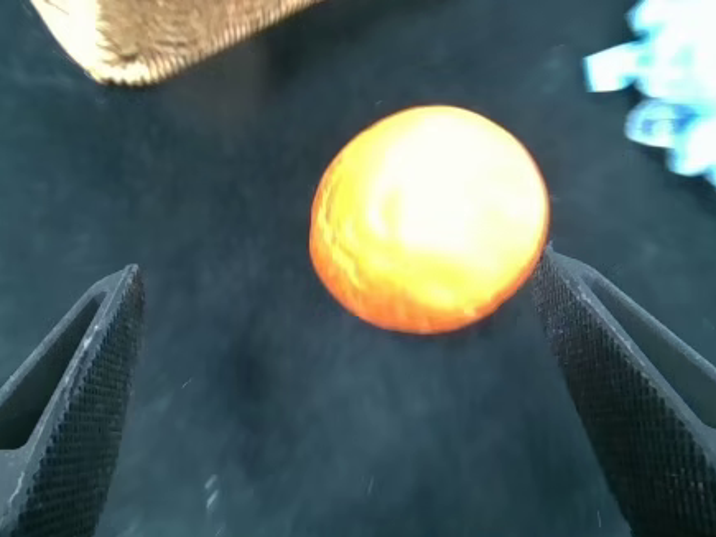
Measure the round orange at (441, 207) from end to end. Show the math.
Real size ≈ 7.3 cm
Edge pixels: (343, 305), (512, 137)
Size in pixels = √((512 − 343)² + (305 − 137)²) = 238 px
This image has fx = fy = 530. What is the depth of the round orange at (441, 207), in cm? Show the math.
Depth = focal length × real size / size in pixels = 530 × 7.3 / 238 = 16.3 cm
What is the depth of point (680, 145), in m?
0.24
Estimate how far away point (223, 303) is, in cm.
19.7
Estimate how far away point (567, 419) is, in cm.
22.4
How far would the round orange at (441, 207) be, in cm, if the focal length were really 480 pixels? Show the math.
Depth = focal length × real size / size in pixels = 480 × 7.3 / 238 = 14.7 cm
